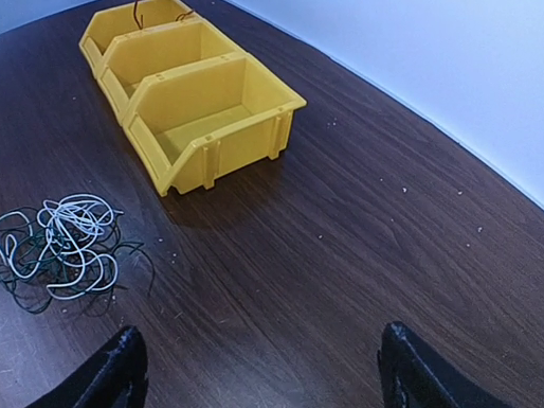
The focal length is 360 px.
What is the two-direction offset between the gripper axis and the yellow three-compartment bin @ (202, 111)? Move 0.075 m left and 0.047 m down.
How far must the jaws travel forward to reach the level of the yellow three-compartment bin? 0.381 m along the approach axis.
